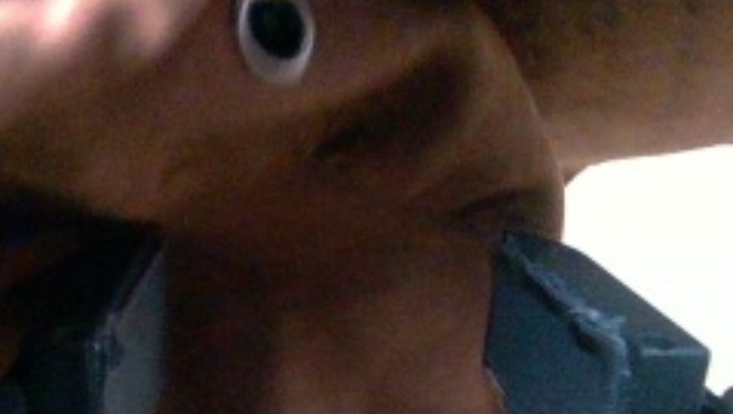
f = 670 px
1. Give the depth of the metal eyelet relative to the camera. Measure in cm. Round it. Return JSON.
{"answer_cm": 9}
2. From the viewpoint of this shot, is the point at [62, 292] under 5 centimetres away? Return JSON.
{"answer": false}
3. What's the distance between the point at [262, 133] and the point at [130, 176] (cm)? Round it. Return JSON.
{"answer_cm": 2}
